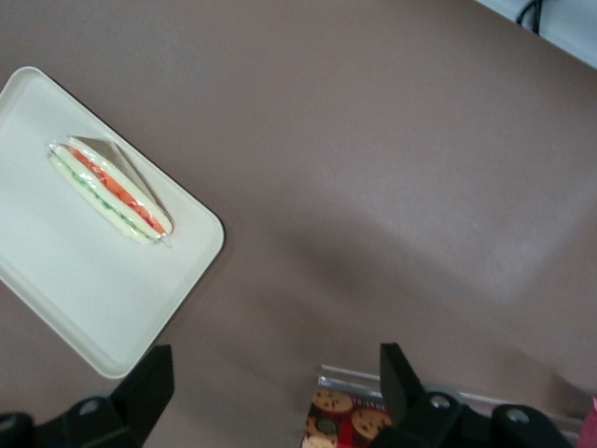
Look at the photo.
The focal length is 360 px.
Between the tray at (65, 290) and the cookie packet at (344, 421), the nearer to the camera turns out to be the cookie packet.
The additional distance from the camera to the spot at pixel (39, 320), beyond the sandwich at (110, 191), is 73 millimetres.
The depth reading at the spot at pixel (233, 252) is 449 millimetres.
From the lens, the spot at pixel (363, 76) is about 416 millimetres away.
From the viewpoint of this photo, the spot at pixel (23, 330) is 507 millimetres away.
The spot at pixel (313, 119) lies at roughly 427 millimetres from the camera.
